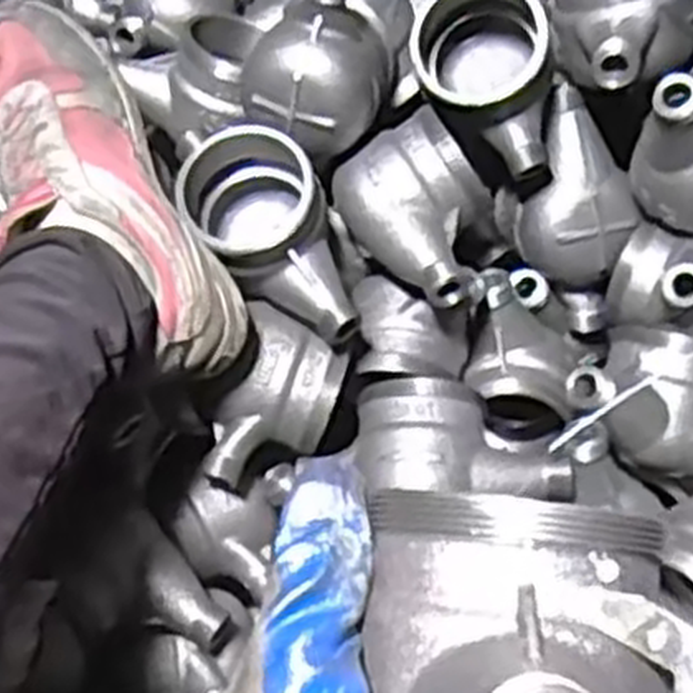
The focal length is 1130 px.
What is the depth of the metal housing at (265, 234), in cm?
65.1
